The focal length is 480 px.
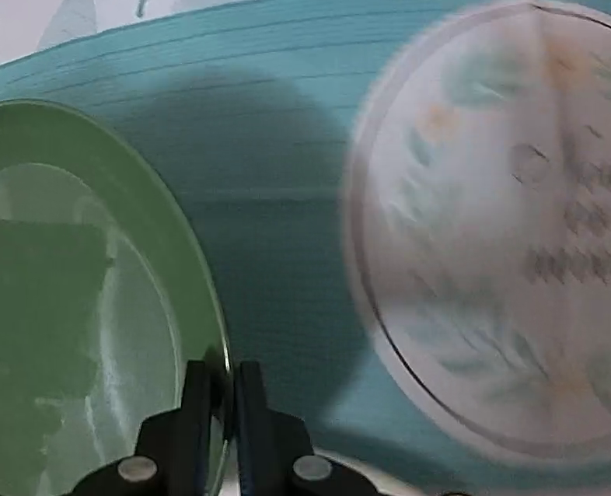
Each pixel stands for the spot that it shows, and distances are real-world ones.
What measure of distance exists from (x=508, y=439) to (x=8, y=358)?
19.1cm

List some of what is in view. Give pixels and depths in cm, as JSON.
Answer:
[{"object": "floral plate", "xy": [545, 229], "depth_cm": 17.7}]

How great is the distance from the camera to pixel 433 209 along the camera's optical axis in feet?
0.624

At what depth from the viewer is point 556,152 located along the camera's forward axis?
0.591ft

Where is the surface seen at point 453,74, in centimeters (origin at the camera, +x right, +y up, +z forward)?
(6.8, 7.6, 19.5)

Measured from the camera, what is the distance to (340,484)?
74mm

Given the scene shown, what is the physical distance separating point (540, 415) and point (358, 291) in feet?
0.305

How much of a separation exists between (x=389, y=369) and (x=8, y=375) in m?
0.144

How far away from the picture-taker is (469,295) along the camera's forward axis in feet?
0.597

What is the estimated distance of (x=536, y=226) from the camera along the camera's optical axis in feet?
0.586

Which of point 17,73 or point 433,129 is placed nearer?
point 433,129

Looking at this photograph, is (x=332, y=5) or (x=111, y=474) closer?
(x=111, y=474)

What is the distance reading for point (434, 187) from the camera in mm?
191

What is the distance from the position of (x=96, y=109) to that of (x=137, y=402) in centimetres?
18.2

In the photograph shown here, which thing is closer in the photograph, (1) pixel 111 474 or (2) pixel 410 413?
(1) pixel 111 474

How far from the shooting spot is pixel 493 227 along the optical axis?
183mm

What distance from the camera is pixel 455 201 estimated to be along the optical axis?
188 mm

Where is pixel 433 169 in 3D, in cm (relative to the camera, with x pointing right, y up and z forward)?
(5.4, 3.2, 19.2)
